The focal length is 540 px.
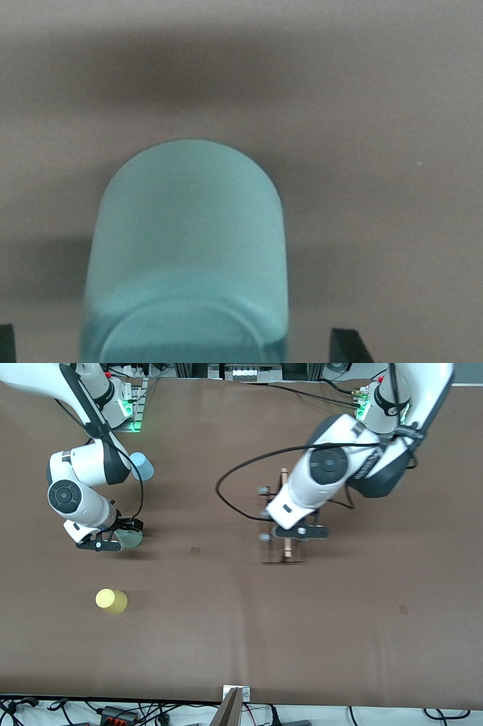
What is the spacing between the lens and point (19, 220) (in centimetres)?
21.1

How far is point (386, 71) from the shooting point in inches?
7.92

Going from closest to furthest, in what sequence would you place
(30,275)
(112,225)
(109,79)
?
(112,225) → (109,79) → (30,275)

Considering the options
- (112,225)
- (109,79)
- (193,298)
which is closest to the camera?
(193,298)

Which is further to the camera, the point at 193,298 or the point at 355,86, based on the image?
the point at 355,86

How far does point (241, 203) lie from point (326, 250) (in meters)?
0.06

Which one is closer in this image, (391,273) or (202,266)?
(202,266)

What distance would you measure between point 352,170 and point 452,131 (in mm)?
41

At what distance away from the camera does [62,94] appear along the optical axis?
195 millimetres

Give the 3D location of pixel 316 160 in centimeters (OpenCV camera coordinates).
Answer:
(2.9, -0.8, 21.2)

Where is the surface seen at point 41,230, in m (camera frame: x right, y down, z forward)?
(-0.081, 0.019, 0.214)

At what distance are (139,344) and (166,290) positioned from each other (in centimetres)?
1.7

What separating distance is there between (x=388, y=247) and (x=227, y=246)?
0.10m

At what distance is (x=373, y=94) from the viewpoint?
20.4 cm

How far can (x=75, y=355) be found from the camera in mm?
236

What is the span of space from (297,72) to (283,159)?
0.113 ft

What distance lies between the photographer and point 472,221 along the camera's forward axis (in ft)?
0.74

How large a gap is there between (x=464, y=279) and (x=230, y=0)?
0.15m

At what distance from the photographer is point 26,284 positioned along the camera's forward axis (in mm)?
222

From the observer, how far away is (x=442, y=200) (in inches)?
8.74

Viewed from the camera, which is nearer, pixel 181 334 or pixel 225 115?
pixel 181 334

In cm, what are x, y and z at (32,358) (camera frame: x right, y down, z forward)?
(-9.2, 7.8, 23.5)

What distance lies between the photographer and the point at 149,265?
14.1 centimetres
